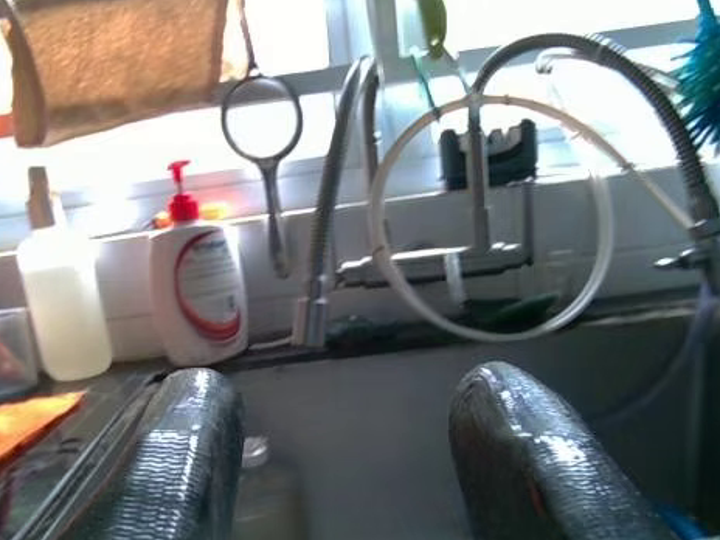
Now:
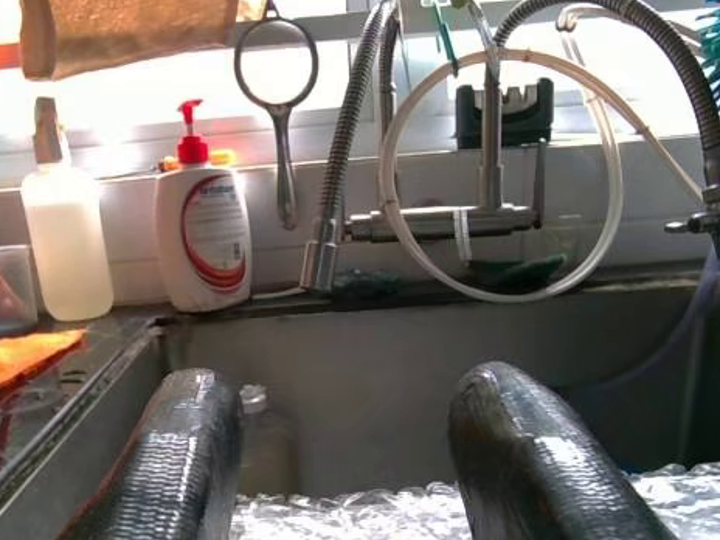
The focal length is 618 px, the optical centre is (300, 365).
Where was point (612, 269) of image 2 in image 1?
[607, 301]
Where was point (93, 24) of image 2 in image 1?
[82, 91]
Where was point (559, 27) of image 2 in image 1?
[537, 70]
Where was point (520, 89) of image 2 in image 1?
[503, 130]
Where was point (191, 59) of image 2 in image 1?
[179, 119]
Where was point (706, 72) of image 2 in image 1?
[683, 111]
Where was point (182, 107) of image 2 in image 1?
[171, 167]
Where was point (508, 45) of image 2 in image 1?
[486, 92]
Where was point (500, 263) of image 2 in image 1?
[495, 301]
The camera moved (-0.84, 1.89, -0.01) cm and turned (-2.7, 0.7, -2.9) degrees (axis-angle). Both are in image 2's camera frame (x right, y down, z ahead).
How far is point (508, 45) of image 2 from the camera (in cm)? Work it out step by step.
Match in image 1: (486, 92)
Lens distortion: small
With the camera's turn undone = (486, 92) rotated by (2.7, -0.7, 2.9) degrees = (496, 67)
Disparity in y = 67 − 45 = 22 px
Pixels from centre = 67 − 365 = -298 px
Depth = (focal length × move down − pixels from centre × move ahead) / disparity = (618 × 1.89 − (-298) × (-0.01)) / 22 = (1168.02 − 2.98) / 22 = 1165.04 / 22 = 53.0 cm
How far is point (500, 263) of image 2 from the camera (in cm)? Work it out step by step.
Match in image 1: (495, 301)
Lens distortion: small
With the camera's turn undone = (495, 301) rotated by (2.7, -0.7, 2.9) degrees = (492, 282)
Disparity in y = 282 − 263 = 19 px
Pixels from centre = 282 − 365 = -83 px
Depth = (focal length × move down − pixels from centre × move ahead) / disparity = (618 × 1.89 − (-83) × (-0.01)) / 19 = (1168.02 − 0.83) / 19 = 1167.19 / 19 = 61.4 cm
